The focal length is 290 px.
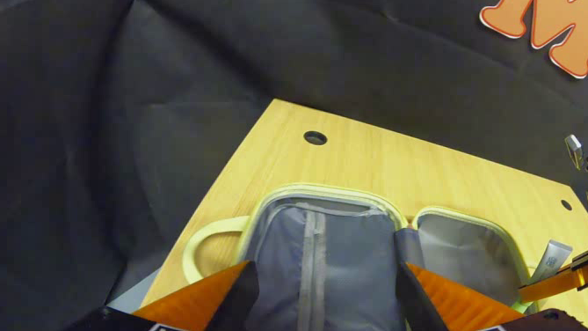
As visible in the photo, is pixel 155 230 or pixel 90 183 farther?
pixel 155 230

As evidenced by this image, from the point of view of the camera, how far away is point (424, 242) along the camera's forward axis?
0.462 meters

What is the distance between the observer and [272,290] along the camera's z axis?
1.082ft

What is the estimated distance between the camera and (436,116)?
0.677m

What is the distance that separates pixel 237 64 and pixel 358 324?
71.2 centimetres

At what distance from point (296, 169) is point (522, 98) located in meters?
0.623

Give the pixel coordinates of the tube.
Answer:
[552,258]

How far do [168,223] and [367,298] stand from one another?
847 millimetres

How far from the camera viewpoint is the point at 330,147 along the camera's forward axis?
0.669 metres

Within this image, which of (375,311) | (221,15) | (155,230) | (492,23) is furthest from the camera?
(155,230)

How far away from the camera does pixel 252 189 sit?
0.517 metres

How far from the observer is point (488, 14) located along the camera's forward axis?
411mm

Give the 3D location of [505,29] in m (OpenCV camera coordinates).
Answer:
(0.458, -0.339, 0.418)

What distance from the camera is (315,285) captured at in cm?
34.5

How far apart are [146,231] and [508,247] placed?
43.85 inches

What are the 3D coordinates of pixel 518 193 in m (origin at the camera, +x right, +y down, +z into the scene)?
(0.645, 0.105, 0.626)

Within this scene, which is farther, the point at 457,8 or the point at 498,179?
the point at 498,179

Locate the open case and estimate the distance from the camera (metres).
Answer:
[330,190], 0.454 metres

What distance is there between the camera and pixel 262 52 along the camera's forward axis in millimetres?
665
